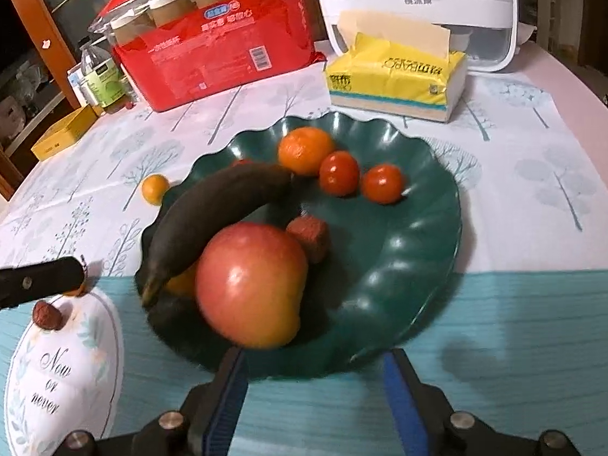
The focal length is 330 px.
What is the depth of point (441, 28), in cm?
28.5
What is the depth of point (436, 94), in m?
0.262
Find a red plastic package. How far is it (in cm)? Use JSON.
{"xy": [252, 32], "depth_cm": 36.4}
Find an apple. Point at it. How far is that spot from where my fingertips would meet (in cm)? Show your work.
Where the fingertips would meet: at (317, 361), depth: about 12.9 cm
Apple: at (252, 269), depth: about 15.2 cm
Forward = object depth - fingertip depth = 15.2 - 12.9 = 2.3 cm
Right of the fingertips: about -3.0 cm
Down from the fingertips: about -3.7 cm
Straight-line distance = sqrt(forward^2 + right^2 + down^2) = sqrt(2.3^2 + (-3.0)^2 + (-3.7)^2) = 5.3 cm
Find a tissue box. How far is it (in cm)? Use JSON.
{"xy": [381, 76], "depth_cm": 27.9}
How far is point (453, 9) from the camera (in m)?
0.265
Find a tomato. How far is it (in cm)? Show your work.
Location: (339, 169)
Opposite edges: (319, 173), (359, 173)
Span in pixels = 359 - 319 = 40 px
True span: about 2.9 cm
Depth = focal length * true span / span in pixels = 330 * 2.9 / 40 = 23.9 cm
